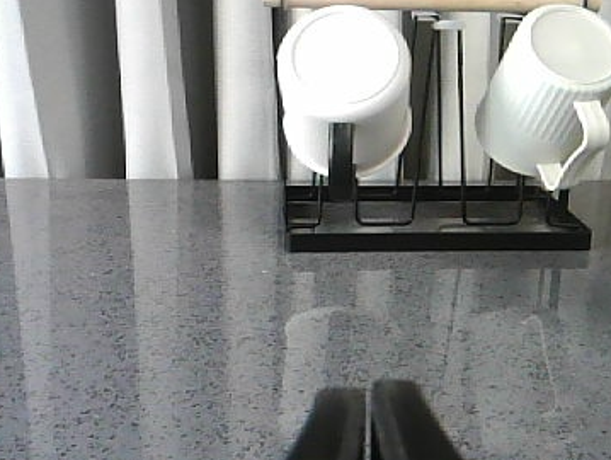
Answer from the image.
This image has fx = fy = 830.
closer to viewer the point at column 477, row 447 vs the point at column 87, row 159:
The point at column 477, row 447.
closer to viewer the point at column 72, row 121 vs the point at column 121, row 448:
The point at column 121, row 448.
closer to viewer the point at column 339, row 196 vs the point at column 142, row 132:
The point at column 339, row 196.
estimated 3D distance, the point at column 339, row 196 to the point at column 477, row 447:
24.6 centimeters.
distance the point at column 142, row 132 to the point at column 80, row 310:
29.6 centimeters.
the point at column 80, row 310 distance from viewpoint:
49.8 centimeters.
